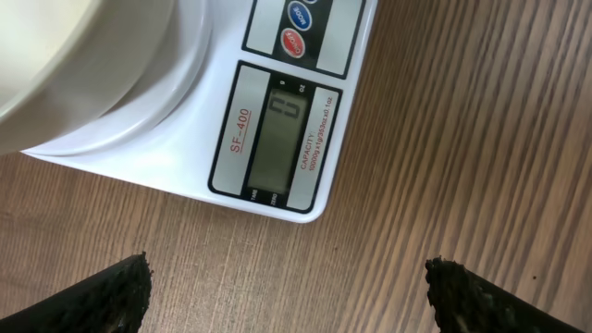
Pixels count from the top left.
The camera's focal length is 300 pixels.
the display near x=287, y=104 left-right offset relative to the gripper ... 0.4cm to the left
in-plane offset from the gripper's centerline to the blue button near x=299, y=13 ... 0.2cm to the right and 7.6cm up
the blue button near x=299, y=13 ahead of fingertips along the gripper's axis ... 10.0cm
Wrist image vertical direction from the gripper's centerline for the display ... up
